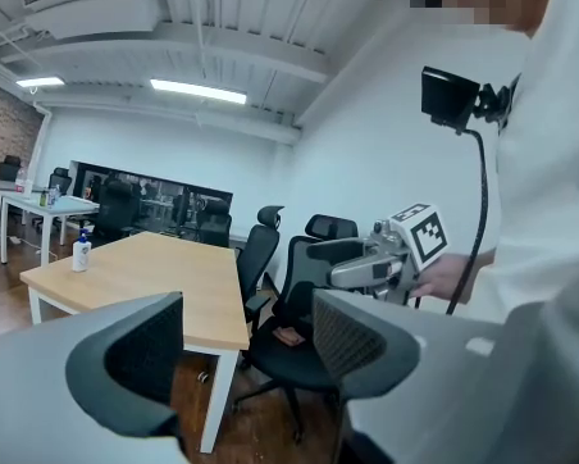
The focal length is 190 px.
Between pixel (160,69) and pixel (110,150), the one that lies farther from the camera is pixel (110,150).
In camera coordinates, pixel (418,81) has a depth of 0.70 m.
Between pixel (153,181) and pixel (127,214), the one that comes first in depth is pixel (127,214).
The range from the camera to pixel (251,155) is 2.65 m.
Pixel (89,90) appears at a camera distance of 1.47 m.
